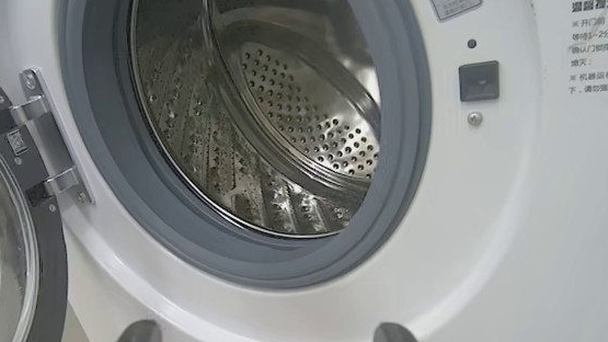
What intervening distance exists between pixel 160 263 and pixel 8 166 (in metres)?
0.172

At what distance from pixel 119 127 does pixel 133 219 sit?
0.092 meters

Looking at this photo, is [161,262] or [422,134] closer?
[422,134]

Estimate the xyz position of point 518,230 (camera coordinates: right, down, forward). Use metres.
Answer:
(0.133, 0.038, 0.354)

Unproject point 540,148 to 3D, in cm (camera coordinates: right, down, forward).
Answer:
(13.3, -1.1, 33.2)

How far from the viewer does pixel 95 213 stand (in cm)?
56.6

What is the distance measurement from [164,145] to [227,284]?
0.177 m

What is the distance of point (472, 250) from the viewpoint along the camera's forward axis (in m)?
0.392

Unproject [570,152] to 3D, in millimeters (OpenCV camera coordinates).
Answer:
(147, -9, 326)

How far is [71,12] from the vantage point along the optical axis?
47.1cm

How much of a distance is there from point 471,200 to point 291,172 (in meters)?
0.479

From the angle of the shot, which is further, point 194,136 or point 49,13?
point 194,136

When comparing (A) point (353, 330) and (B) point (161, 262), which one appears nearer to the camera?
(A) point (353, 330)

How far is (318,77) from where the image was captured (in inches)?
31.12

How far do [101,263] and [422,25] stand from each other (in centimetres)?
40.7

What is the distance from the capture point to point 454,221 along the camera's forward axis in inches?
15.48

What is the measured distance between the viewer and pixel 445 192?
389 mm

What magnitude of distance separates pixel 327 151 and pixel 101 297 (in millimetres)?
389

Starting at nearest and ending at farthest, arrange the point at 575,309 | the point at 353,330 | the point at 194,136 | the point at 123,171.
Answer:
the point at 575,309 < the point at 353,330 < the point at 123,171 < the point at 194,136

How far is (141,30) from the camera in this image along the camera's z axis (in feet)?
1.881

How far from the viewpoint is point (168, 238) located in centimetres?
53.5

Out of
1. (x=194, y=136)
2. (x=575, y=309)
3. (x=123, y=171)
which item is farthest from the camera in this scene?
(x=194, y=136)

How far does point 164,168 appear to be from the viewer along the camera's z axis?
1.921ft
